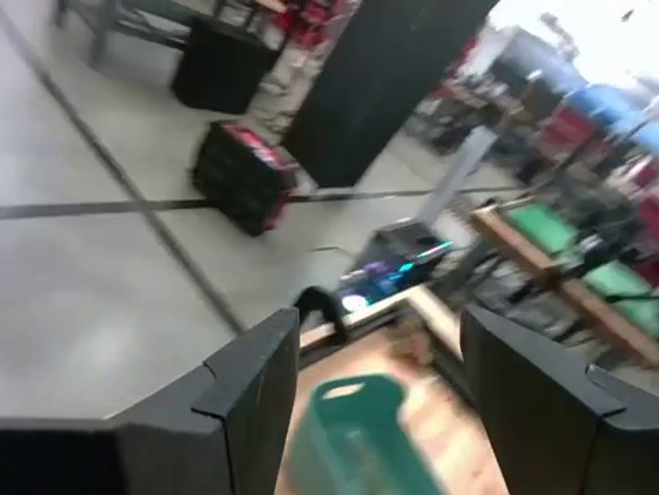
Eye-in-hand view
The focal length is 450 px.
Prompt: Estimate the distance between the camera and the surface at (236, 131).
a: 2.3 m b: 0.6 m c: 1.1 m d: 4.6 m
Response: a: 2.3 m

Prompt: Less than 4 m from the camera: is that where the surface at (89, 209) is?
a: No b: Yes
Response: b: Yes

Prompt: does the surface at (50, 239) sit further than 4 m away from the lens
a: No b: Yes
Response: a: No

Prompt: Estimate how far from the lens the surface at (183, 205) is.
a: 18.9 m b: 9.4 m c: 2.3 m d: 4.7 m
Response: c: 2.3 m

Prompt: Depth to the surface at (402, 121), please.
a: 3.2 m b: 6.4 m c: 25.1 m d: 12.7 m
Response: a: 3.2 m

